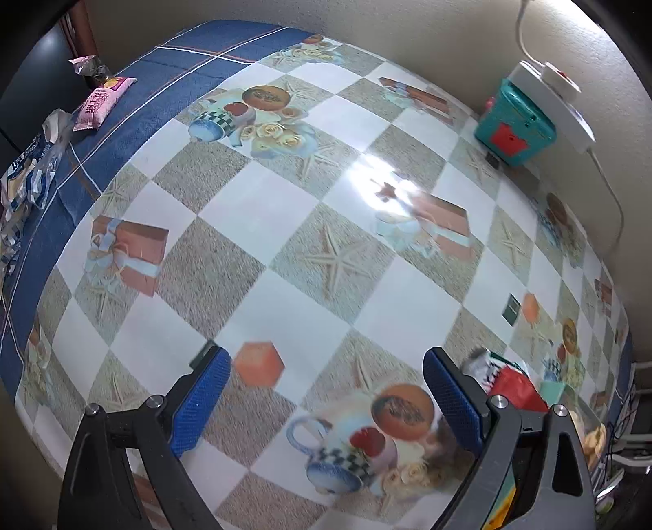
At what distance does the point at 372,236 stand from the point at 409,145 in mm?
109

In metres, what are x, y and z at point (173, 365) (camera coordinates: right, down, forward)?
(-0.099, 0.056, 0.136)

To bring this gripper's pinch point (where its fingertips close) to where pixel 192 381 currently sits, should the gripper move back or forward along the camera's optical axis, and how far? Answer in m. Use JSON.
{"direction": "back", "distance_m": 0.051}

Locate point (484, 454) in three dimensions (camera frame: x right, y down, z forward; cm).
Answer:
(4.2, 4.6, 4.4)

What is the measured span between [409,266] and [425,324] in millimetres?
43

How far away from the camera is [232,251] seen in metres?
0.16

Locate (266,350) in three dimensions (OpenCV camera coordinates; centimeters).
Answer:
(-3.6, 4.3, 14.7)

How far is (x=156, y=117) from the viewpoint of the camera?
176 mm

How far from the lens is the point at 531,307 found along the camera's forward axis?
18.2 cm

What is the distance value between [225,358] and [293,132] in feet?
0.60

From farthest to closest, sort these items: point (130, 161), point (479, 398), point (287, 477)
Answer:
point (130, 161) > point (287, 477) > point (479, 398)

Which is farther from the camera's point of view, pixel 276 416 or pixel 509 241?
pixel 509 241

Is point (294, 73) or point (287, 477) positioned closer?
point (287, 477)

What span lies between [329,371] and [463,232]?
15.4 centimetres

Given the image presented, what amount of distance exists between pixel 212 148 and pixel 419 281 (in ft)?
0.65

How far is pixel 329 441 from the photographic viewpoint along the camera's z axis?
139mm

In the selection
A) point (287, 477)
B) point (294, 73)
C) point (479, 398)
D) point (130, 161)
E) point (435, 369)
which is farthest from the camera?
point (294, 73)

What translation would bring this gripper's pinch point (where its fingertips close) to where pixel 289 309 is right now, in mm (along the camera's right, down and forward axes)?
(-22, -17, 25)

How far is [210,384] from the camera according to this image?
90 millimetres

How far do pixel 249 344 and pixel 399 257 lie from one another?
11.8 centimetres

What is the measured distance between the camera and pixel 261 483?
125 mm

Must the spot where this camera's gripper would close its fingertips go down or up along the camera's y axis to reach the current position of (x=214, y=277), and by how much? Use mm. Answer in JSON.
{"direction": "up", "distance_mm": 37}

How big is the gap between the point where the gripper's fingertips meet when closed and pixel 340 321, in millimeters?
30

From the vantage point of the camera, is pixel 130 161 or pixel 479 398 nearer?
pixel 479 398

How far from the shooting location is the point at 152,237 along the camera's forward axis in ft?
0.50

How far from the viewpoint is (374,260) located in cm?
16.9

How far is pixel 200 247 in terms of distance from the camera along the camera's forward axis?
0.16 metres
